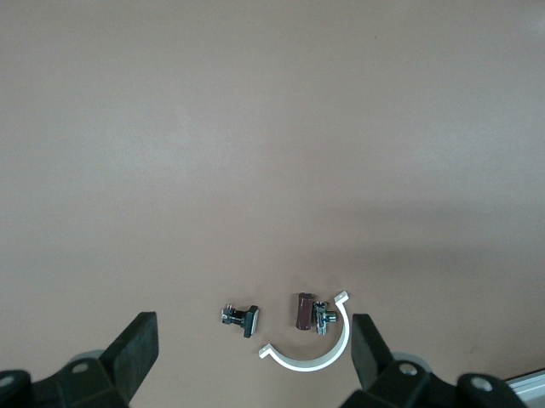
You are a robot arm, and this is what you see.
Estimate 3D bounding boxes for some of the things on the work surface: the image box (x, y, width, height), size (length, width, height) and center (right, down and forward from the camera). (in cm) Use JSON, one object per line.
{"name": "black metal connector", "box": [313, 302, 24, 33], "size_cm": [5.7, 3.9, 1.9], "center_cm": [9.6, 21.1, 61.0]}

